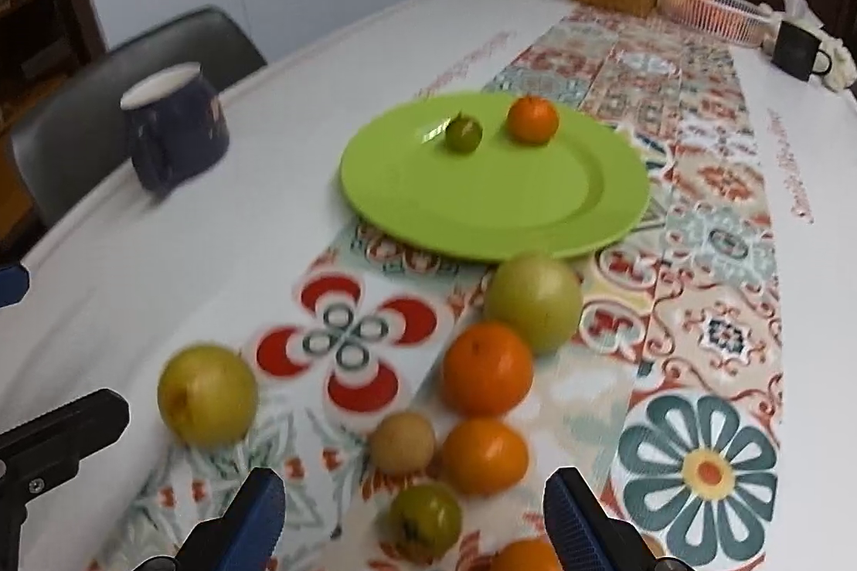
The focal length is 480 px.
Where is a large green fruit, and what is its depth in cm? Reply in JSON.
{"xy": [533, 293], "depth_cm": 21.3}
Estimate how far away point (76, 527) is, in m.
0.192
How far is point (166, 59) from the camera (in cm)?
46.1
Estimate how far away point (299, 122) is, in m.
0.412
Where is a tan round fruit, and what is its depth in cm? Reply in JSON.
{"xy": [400, 443], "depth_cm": 19.1}
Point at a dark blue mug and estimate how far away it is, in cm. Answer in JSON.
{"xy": [173, 111], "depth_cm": 31.6}
